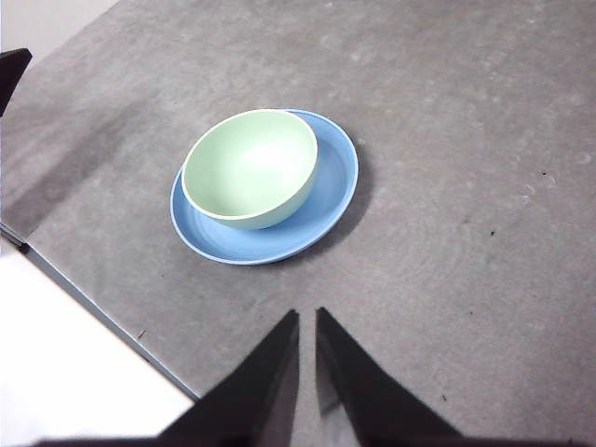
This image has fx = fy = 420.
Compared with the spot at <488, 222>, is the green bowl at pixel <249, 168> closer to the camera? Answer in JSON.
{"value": false}
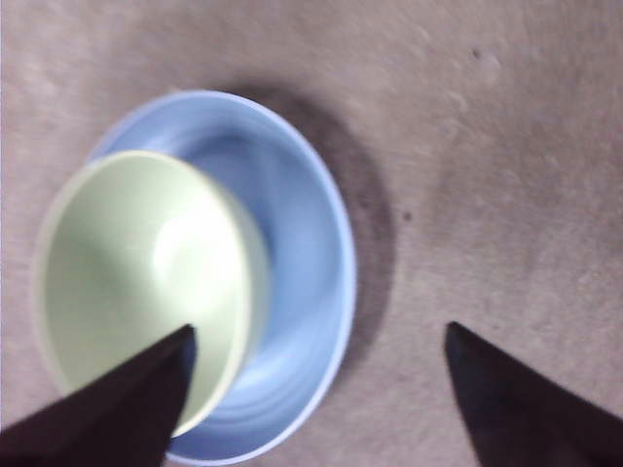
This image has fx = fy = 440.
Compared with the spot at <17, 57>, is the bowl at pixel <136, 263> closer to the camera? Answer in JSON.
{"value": true}
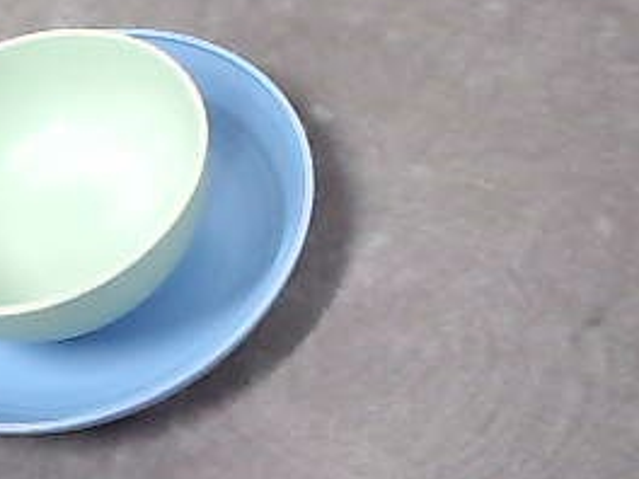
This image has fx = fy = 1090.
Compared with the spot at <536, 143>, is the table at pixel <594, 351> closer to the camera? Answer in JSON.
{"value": true}
